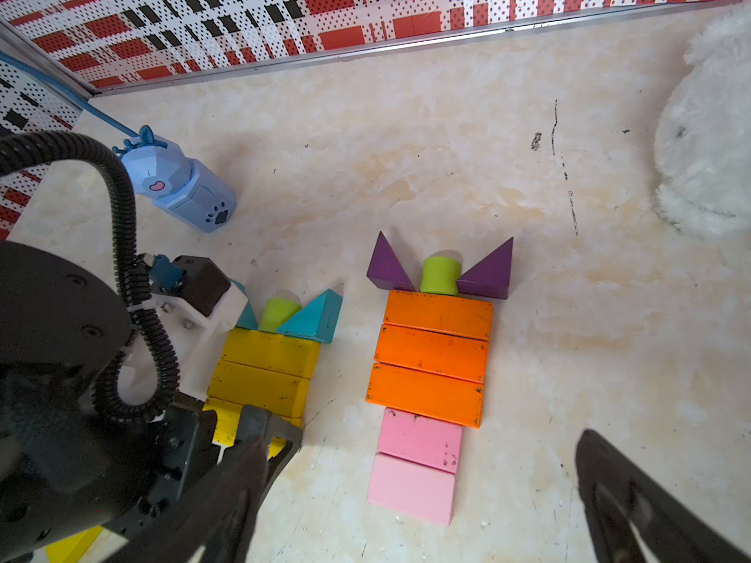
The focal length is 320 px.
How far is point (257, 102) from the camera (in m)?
0.438
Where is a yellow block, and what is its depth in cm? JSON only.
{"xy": [276, 353], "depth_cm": 28.0}
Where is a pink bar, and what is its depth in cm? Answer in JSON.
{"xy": [417, 438], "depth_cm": 23.0}
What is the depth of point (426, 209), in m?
0.316
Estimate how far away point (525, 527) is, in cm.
21.0
